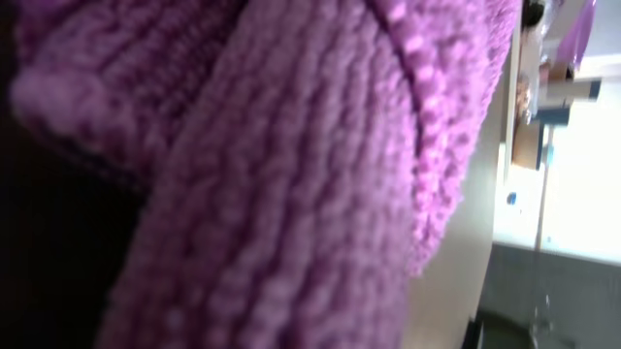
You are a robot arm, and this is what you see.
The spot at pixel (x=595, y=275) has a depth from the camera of 264.5 cm.
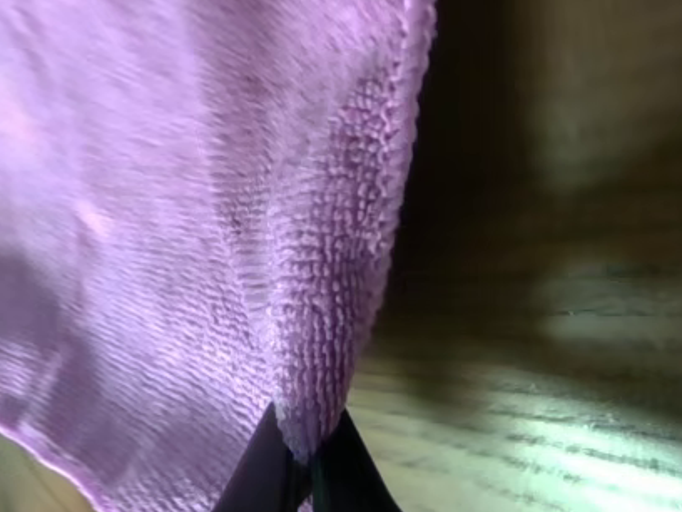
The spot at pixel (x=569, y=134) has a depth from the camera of 7.9 cm.
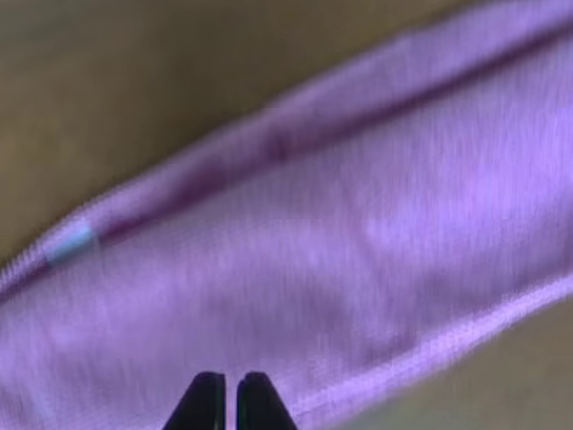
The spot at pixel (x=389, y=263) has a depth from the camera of 21.0 cm.
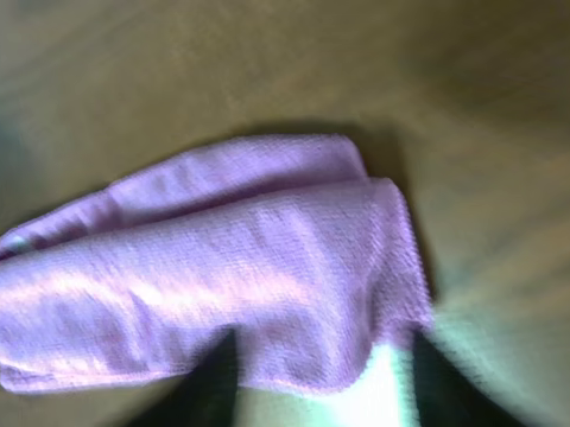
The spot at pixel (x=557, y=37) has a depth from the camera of 13.1 cm.
